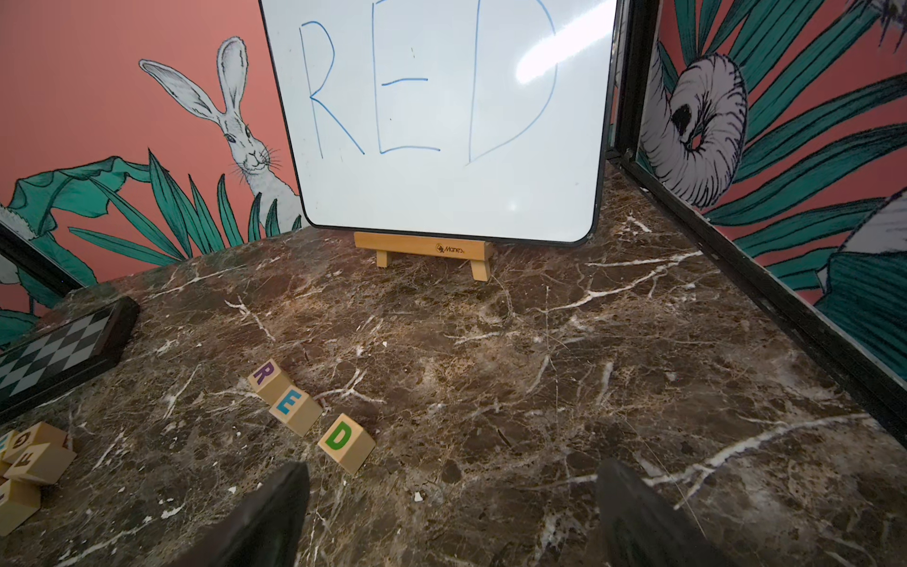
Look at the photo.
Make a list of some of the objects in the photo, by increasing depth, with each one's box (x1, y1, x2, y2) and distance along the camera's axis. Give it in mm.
- wooden letter block: [318, 414, 376, 474], 276 mm
- wooden letter block: [269, 386, 322, 436], 300 mm
- small whiteboard: [260, 0, 615, 244], 327 mm
- wooden letter block: [248, 359, 292, 405], 330 mm
- wooden easel stand: [354, 232, 493, 281], 355 mm

